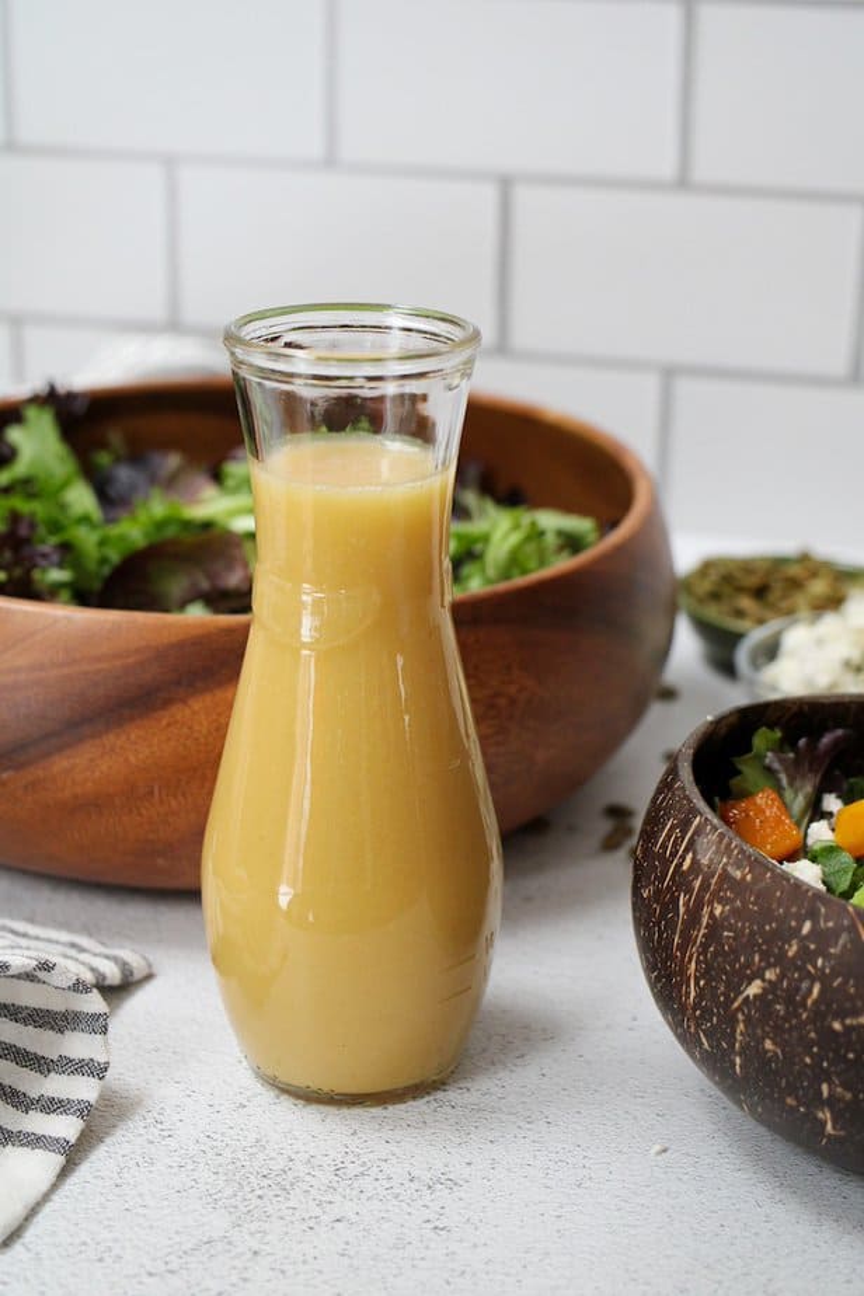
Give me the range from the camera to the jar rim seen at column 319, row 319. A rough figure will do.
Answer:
62cm
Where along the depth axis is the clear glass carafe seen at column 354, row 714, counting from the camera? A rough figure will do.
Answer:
61cm
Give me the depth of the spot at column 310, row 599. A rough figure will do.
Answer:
60cm
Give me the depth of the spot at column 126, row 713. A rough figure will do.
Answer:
66cm
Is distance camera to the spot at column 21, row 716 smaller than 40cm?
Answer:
No
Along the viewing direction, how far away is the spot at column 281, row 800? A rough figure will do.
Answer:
61cm
